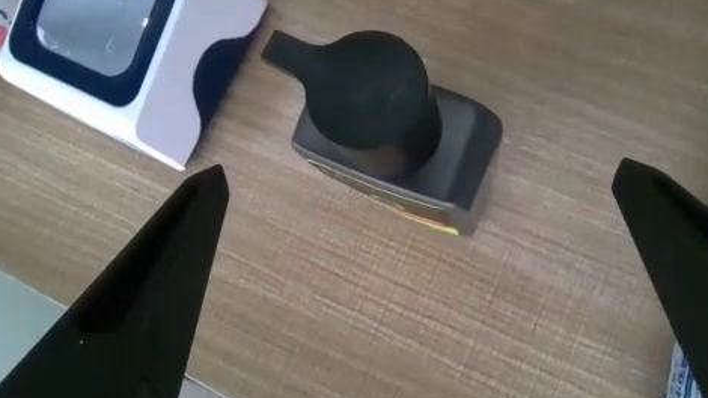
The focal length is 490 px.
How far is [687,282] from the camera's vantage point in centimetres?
8.7

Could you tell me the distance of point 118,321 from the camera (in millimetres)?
83

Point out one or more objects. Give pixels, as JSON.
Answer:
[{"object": "bottle", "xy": [387, 122]}]

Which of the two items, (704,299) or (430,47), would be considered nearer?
(704,299)

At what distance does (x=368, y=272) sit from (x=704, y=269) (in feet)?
0.630

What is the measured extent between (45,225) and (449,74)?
10.32 inches

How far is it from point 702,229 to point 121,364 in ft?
0.335

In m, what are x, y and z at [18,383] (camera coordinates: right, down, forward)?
(-0.046, 0.025, 0.069)

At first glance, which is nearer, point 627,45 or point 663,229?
point 663,229

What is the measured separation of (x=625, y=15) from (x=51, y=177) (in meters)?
0.353

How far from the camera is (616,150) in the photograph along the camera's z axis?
243 millimetres

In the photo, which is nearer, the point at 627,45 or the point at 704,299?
the point at 704,299

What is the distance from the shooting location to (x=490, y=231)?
0.826ft

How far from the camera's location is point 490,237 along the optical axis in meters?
0.251

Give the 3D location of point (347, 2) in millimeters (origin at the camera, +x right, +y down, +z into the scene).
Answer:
(-4, -117, 292)

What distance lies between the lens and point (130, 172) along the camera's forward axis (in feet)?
1.014

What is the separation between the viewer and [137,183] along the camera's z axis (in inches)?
12.06

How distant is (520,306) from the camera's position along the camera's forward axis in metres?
0.243
